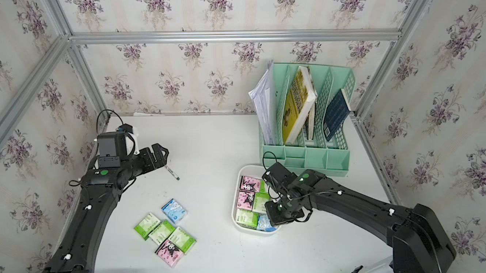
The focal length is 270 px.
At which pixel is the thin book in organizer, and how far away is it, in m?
(311, 122), 1.053 m
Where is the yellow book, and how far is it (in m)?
(293, 120), 1.004 m
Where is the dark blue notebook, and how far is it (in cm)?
(333, 118), 108.7 cm
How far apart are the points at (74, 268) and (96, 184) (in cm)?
17.7
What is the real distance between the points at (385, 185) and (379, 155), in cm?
17.2
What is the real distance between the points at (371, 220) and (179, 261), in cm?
57.3
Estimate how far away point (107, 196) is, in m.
0.527
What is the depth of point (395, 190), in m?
1.040
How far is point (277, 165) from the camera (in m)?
0.699
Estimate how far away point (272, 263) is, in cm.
84.6
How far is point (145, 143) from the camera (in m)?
0.741
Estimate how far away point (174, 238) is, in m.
0.843
